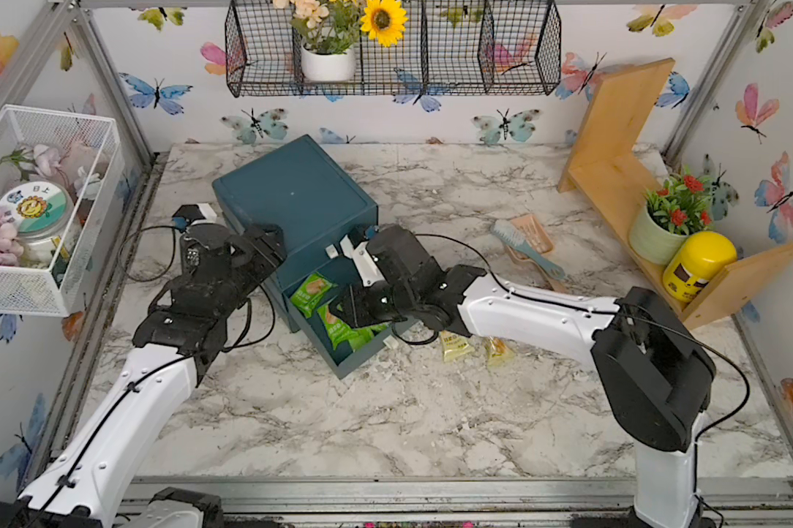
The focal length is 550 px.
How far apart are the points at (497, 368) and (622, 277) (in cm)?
31.2
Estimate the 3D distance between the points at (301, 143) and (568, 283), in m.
0.549
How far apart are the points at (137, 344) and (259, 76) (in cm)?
58.6
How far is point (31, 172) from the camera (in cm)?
76.9
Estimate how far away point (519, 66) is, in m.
1.111
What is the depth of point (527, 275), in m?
1.033
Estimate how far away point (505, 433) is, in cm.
85.6
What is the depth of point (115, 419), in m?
0.483
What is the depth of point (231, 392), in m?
0.901
